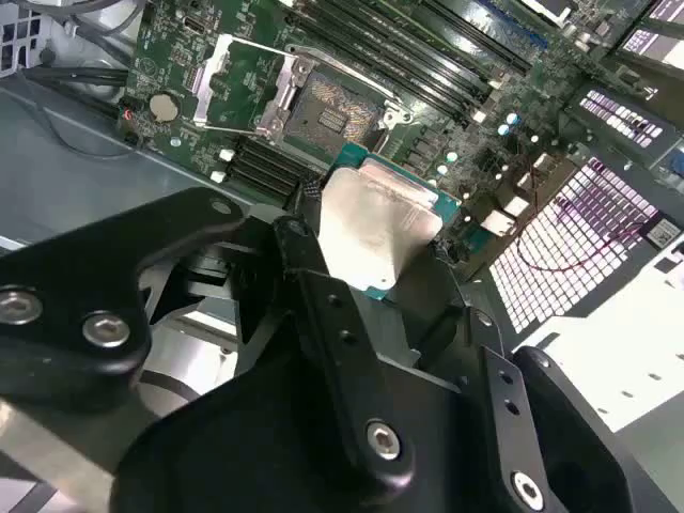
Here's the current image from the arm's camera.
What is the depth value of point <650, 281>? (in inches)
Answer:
8.3 in
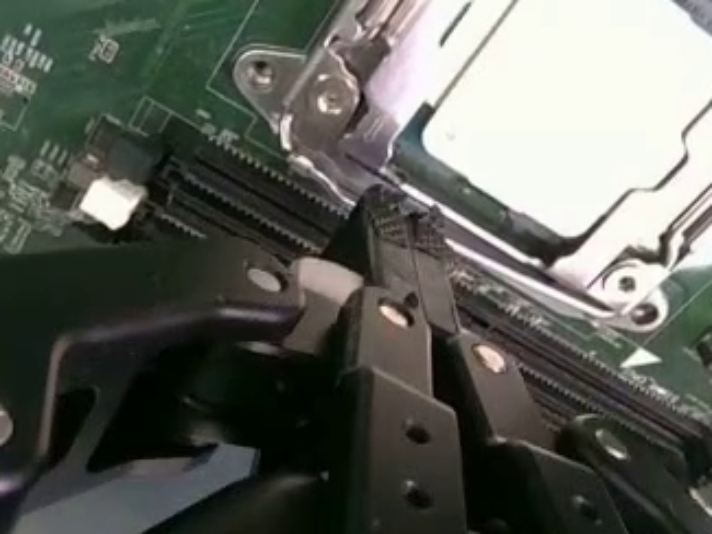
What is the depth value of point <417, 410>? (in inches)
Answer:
3.8 in
